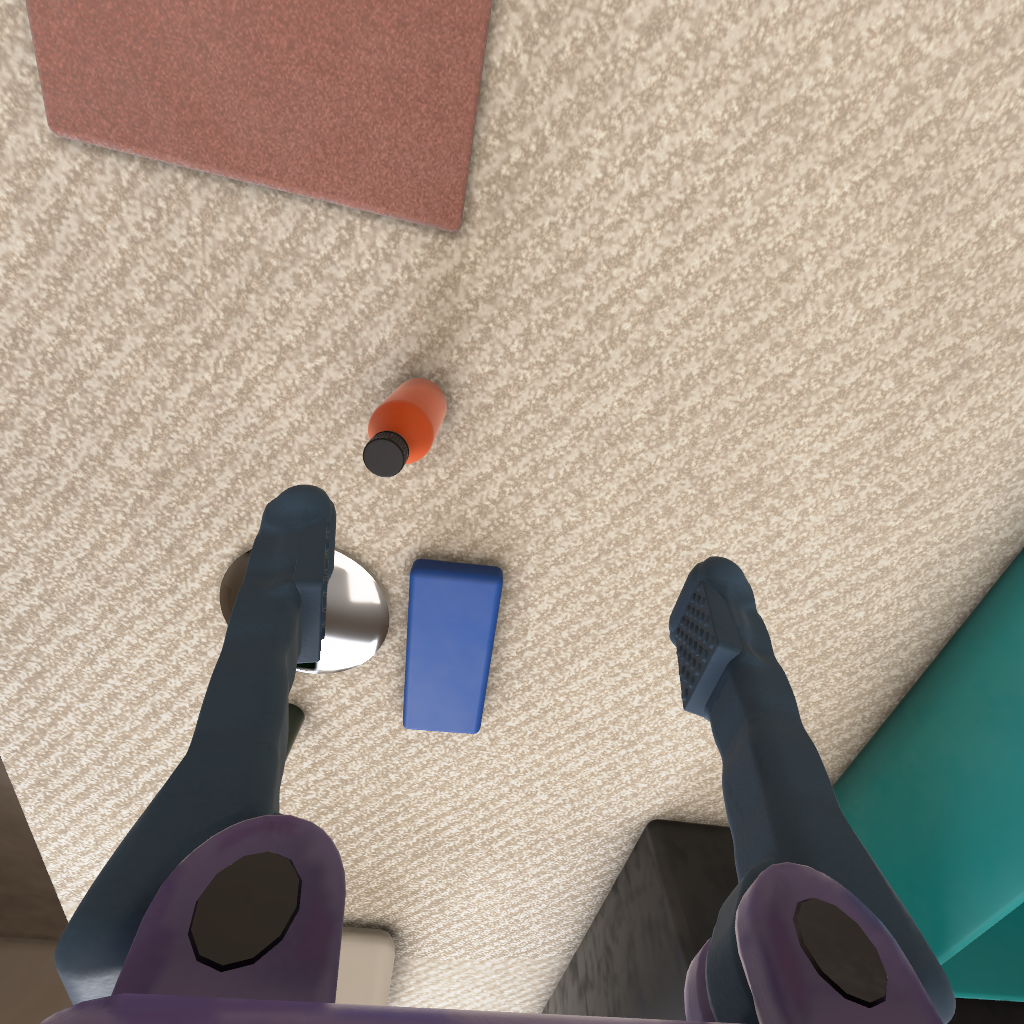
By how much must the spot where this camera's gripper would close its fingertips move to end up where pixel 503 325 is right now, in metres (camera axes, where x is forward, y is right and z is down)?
(0.226, -0.007, -0.162)

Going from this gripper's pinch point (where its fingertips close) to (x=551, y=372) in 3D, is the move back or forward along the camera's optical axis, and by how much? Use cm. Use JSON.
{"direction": "forward", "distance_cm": 24.2}

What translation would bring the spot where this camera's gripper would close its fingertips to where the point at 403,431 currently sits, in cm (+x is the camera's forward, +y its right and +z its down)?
(14.6, -6.8, -6.5)

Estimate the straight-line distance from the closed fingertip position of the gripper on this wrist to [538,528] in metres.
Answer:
0.31

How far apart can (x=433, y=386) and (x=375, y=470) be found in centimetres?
12.8

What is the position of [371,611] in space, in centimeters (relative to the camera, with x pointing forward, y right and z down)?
(46.7, -14.4, 10.2)

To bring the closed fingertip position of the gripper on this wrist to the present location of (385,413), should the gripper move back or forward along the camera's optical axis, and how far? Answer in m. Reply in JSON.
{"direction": "forward", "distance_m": 0.154}

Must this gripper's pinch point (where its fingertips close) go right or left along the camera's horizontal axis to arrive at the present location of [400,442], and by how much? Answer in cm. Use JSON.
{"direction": "left", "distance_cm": 6.5}

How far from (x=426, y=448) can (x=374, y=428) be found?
0.04 m

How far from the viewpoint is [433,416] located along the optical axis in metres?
0.32

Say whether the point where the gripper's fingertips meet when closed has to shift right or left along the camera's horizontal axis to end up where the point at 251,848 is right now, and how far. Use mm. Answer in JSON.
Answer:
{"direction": "left", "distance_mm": 28}

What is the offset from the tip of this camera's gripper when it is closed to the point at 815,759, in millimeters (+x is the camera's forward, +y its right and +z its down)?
(-56, 52, 28)

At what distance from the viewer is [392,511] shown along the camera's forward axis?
1.408 ft

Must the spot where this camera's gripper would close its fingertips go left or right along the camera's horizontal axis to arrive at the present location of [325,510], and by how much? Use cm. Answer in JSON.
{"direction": "left", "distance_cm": 4.8}

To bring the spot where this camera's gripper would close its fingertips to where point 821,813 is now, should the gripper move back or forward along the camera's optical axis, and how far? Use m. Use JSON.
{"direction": "back", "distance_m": 0.065}

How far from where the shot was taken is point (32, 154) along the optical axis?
1.007 feet

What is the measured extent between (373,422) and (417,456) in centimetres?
3.5

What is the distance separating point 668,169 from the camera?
319 millimetres

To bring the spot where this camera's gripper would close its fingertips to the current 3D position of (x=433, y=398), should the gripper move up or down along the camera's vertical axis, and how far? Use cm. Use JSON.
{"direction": "up", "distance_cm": 10.0}

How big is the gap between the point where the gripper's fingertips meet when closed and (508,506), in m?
0.30
